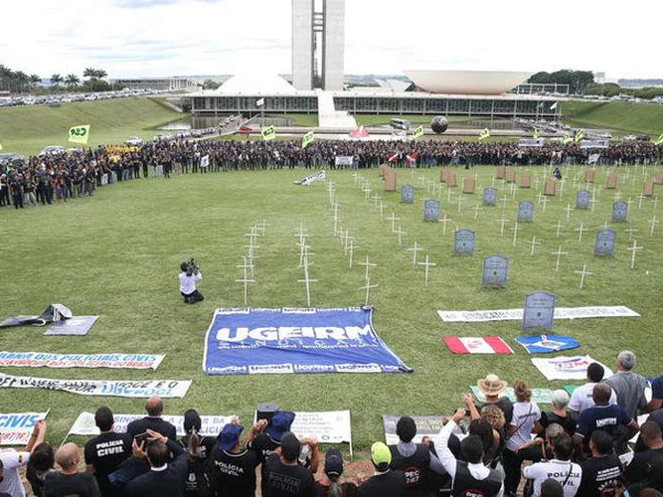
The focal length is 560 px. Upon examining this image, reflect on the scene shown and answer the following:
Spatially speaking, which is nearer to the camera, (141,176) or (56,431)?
(56,431)

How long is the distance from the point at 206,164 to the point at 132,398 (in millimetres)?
29539

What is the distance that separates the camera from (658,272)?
16.3 meters

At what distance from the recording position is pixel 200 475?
18.5 ft

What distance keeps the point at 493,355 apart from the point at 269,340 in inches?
174

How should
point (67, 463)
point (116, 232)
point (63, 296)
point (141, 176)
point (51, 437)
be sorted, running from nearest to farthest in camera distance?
point (67, 463) < point (51, 437) < point (63, 296) < point (116, 232) < point (141, 176)

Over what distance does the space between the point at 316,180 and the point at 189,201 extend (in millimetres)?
9242

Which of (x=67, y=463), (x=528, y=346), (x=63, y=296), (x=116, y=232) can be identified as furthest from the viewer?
(x=116, y=232)

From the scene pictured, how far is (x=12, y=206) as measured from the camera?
25.3 metres

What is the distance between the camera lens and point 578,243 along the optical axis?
19.6 m

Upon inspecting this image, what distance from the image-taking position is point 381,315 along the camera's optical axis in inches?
508

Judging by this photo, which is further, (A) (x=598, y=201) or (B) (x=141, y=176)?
(B) (x=141, y=176)

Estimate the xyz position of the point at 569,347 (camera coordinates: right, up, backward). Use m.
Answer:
(4.78, -1.99, -11.22)

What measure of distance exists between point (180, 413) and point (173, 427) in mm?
3083

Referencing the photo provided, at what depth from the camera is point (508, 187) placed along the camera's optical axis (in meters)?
32.2

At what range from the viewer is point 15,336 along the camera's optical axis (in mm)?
11698

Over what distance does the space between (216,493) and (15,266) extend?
1368cm

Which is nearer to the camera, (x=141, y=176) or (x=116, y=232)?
(x=116, y=232)

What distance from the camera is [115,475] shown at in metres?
5.28

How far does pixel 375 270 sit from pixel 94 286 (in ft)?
25.0

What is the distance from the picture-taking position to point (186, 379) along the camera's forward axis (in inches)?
390

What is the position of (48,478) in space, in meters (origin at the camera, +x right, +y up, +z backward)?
(-2.43, -1.98, -4.83)

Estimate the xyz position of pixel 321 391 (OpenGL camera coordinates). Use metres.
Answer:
(-0.17, -2.41, -9.44)
